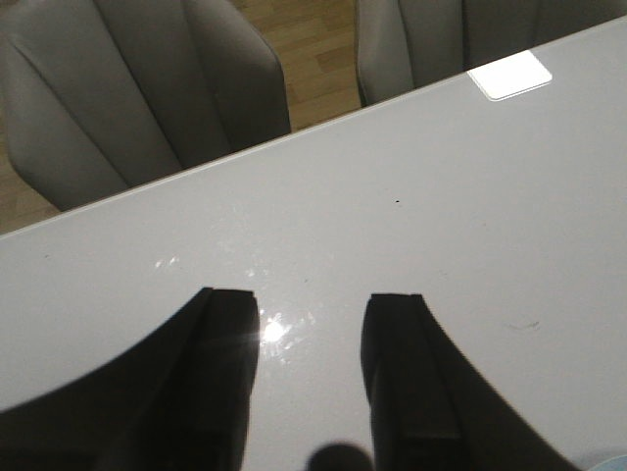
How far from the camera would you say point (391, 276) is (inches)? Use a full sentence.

Point (391, 276) sits 22.7 in from the camera.

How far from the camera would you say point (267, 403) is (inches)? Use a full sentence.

Point (267, 403) sits 20.4 in from the camera.

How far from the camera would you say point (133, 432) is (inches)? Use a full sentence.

Point (133, 432) sits 2.5 in from the camera.

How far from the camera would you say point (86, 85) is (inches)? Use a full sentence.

Point (86, 85) sits 33.0 in from the camera.

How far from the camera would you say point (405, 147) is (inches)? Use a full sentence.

Point (405, 147) sits 26.9 in from the camera.

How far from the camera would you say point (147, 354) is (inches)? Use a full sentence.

Point (147, 354) sits 3.3 in from the camera.

